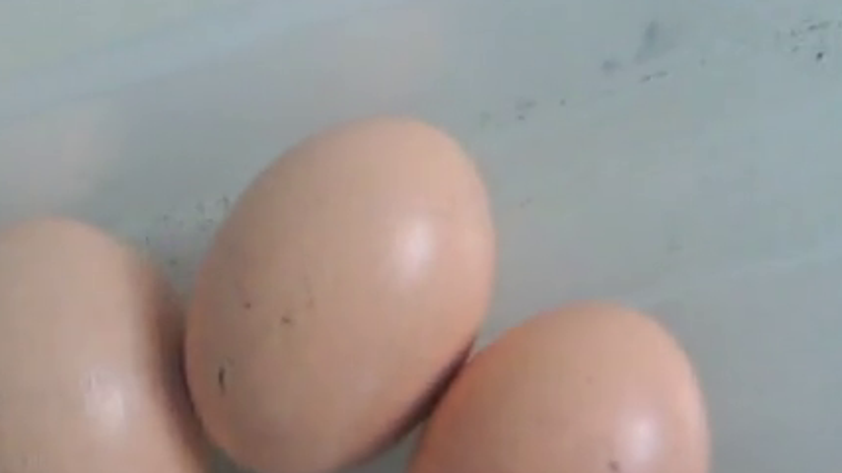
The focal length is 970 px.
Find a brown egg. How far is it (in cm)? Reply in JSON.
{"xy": [348, 272], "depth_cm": 12.7}
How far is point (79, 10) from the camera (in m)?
0.19
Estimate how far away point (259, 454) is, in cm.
13.8
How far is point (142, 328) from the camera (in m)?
0.14
